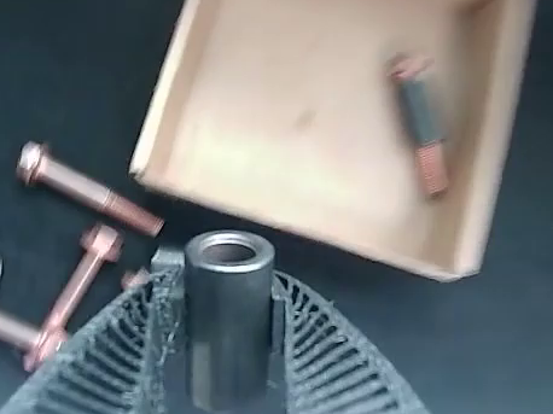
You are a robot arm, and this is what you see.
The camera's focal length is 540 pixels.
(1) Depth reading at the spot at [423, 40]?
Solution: Relative to the camera, the spot at [423, 40] sits at a depth of 296 mm.
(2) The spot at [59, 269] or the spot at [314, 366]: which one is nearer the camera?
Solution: Of the two, the spot at [59, 269] and the spot at [314, 366], the one nearest the camera is the spot at [314, 366].
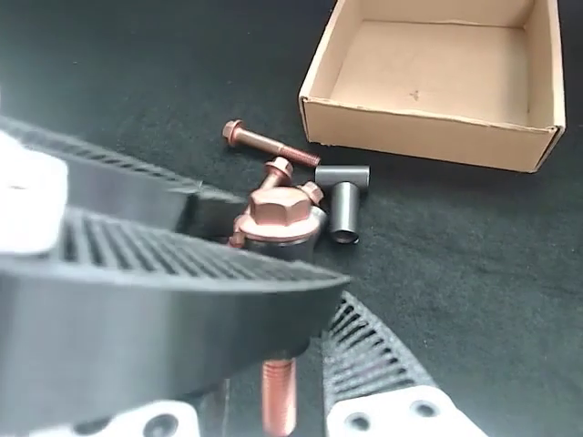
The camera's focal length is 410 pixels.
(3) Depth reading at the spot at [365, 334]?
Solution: Relative to the camera, the spot at [365, 334] sits at a depth of 100 mm.
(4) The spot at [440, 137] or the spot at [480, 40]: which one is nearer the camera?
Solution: Of the two, the spot at [440, 137] and the spot at [480, 40], the one nearest the camera is the spot at [440, 137].
